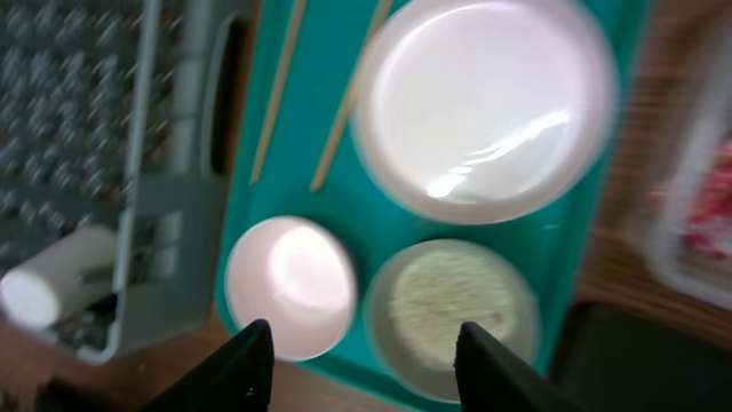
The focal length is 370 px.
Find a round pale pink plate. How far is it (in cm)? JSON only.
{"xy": [291, 278], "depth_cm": 33.7}
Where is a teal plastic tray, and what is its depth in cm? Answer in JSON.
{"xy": [374, 227], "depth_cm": 33.0}
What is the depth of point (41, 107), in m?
0.44
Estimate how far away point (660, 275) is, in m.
0.26
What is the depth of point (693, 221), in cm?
25.2
